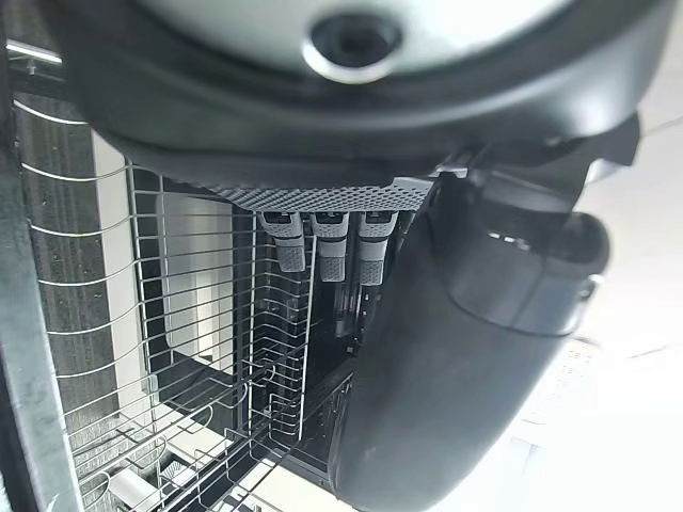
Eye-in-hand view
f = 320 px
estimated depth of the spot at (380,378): 7.8 cm
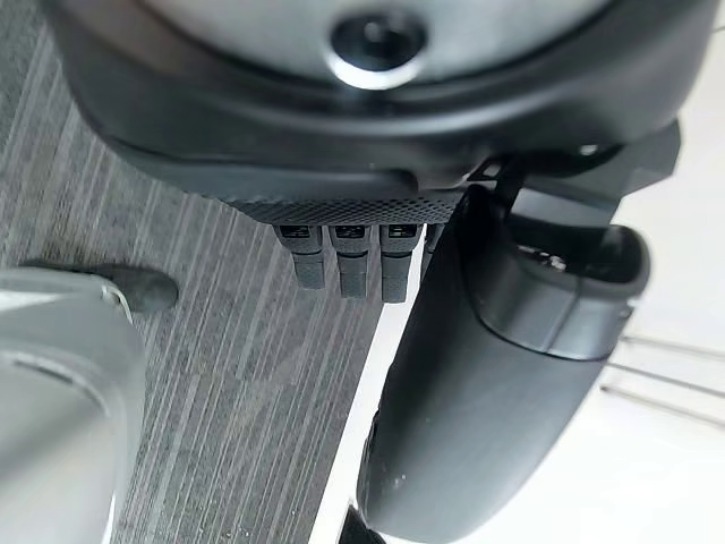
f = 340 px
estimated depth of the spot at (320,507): 74.3 cm
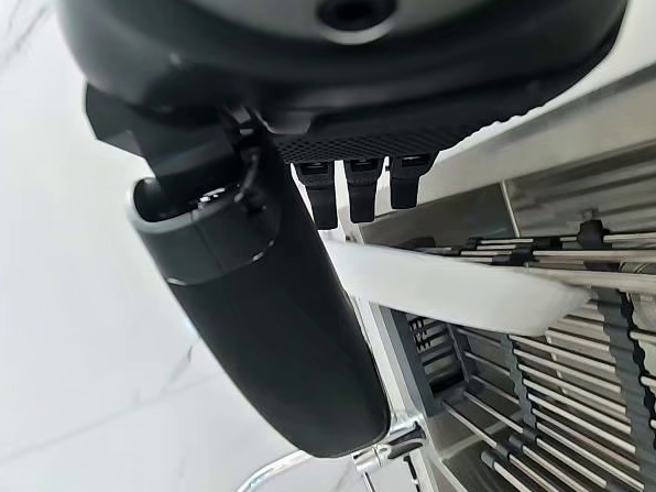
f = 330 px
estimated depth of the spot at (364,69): 4.8 cm
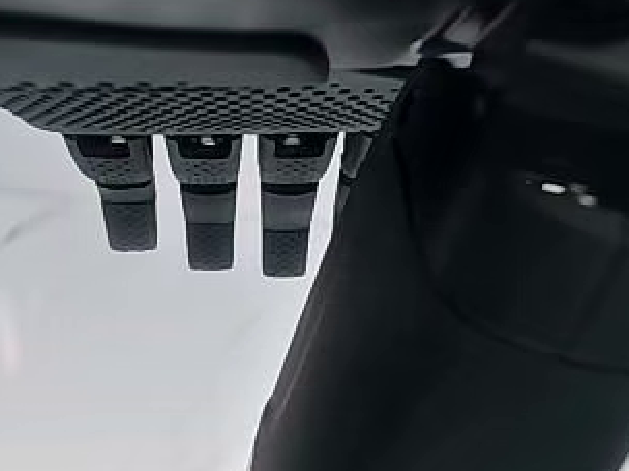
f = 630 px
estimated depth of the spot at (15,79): 7.0 cm
